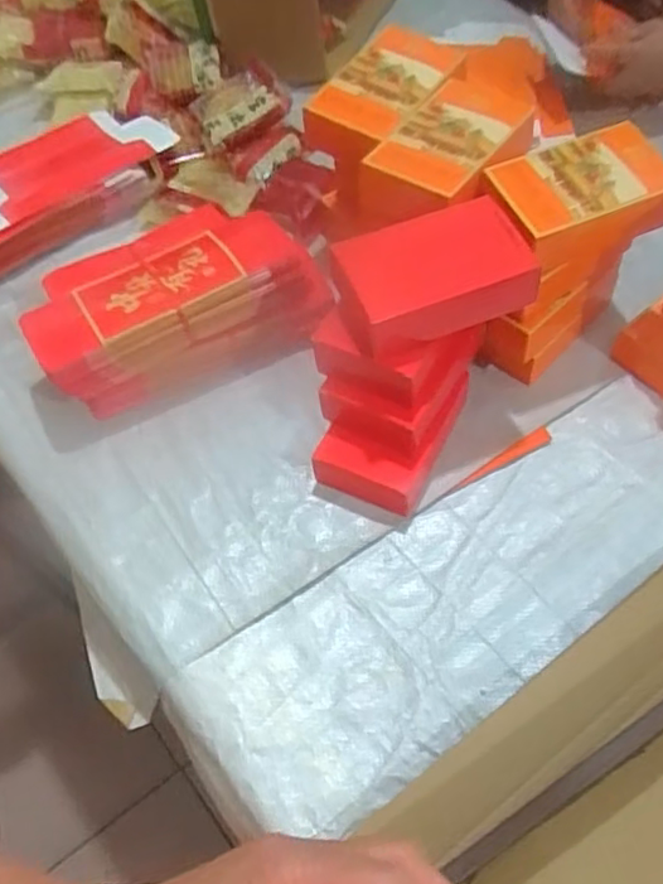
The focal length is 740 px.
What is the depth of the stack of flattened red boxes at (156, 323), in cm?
77.9
